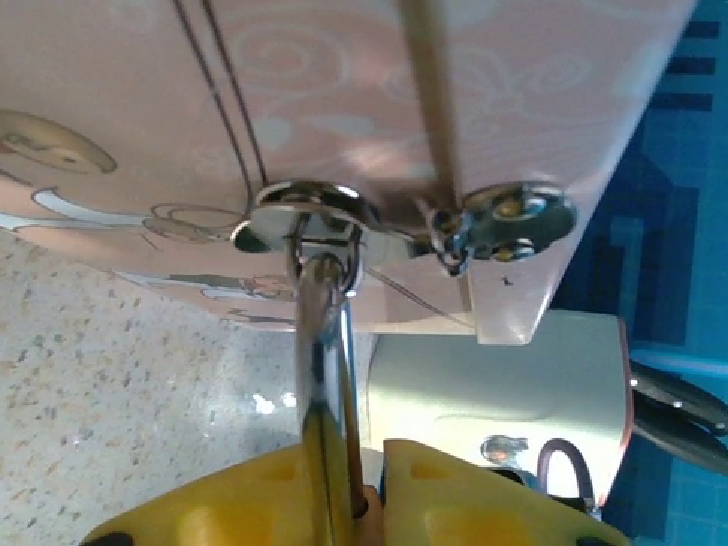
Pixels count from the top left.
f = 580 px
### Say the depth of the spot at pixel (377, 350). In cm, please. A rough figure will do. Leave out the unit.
51

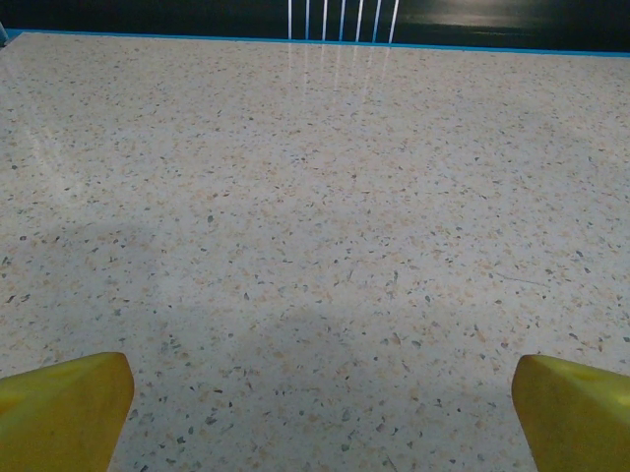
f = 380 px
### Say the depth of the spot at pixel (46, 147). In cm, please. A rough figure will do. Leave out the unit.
26

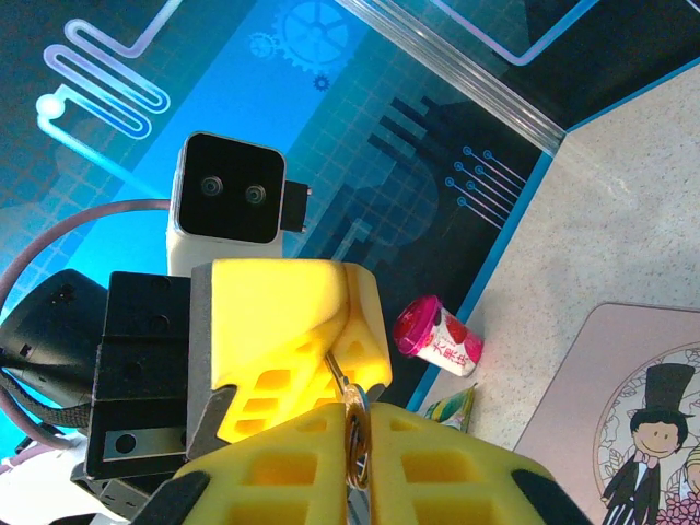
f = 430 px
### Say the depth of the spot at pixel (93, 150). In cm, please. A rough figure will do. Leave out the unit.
70

